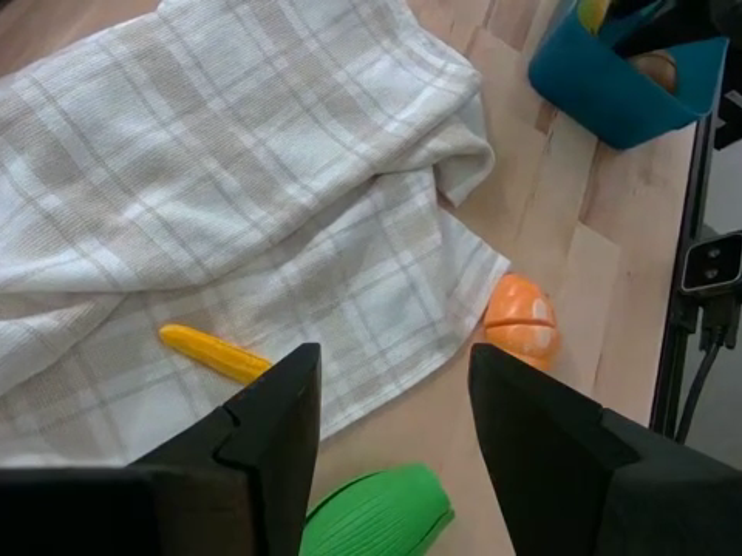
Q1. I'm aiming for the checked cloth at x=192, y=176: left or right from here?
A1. left

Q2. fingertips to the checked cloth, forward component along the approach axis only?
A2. 0.177 m

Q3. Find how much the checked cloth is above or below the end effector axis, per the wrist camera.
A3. up: 0.017 m

